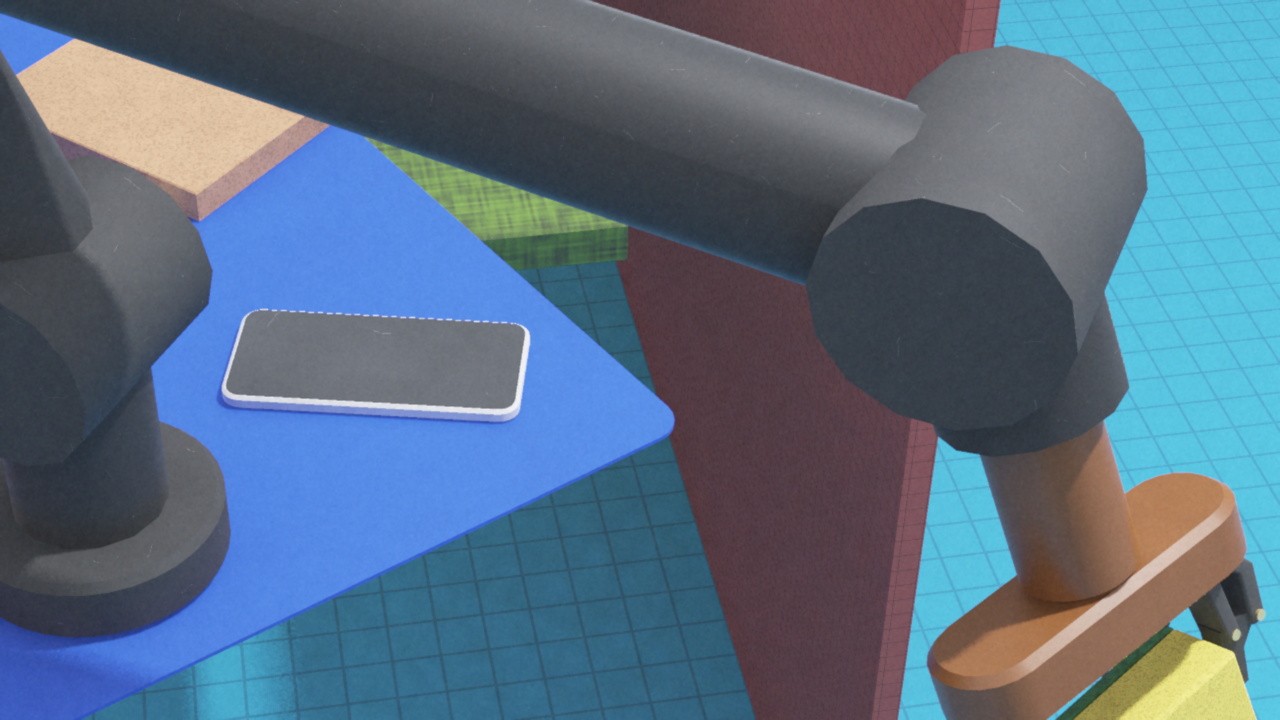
Q: 0.5 metres: is the phone located at (378, 365) farther than that from the camera? (Y/N)
A: Y
Q: Which of the spot at (95, 453) and the spot at (307, 337) is at the greater distance from the camera?
A: The spot at (307, 337)
Q: Quick one: depth of the spot at (621, 66)?
A: About 0.804 metres
Q: I'm trying to figure out if the spot at (227, 637) or the spot at (739, 597) is closer to the camera. Which?
A: The spot at (227, 637)
Q: Depth to the spot at (765, 666), please.
A: About 1.985 metres
Q: Depth to the spot at (35, 434), please.
A: About 0.984 metres
